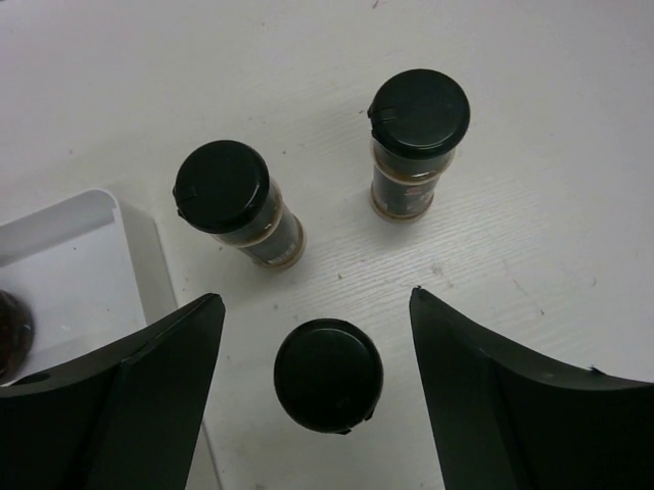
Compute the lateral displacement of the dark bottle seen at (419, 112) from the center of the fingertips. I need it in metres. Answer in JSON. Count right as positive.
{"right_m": 0.042}
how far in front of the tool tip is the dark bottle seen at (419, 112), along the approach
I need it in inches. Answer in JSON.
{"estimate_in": 2.6}
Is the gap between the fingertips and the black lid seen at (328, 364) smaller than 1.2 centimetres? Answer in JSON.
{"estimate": false}
